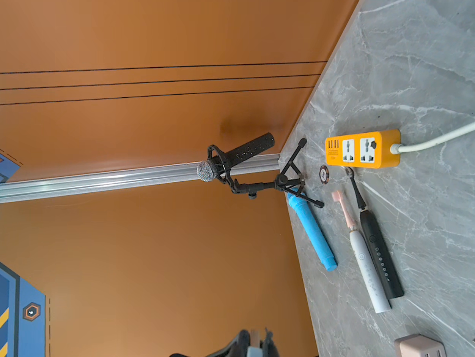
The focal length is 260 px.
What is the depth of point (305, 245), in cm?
75.2
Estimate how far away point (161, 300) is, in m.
0.778
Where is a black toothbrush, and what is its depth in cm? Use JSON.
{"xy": [368, 223], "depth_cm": 42.6}
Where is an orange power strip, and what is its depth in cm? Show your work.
Location: (356, 150)
Edge pixels: (362, 133), (365, 167)
Size in pixels = sqrt((365 - 362)**2 + (167 - 133)**2) = 34 px
True size ~ 5.0 cm
Distance = focal length * true size / size in pixels = 260 * 5.0 / 34 = 38.2 cm
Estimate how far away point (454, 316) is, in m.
0.314
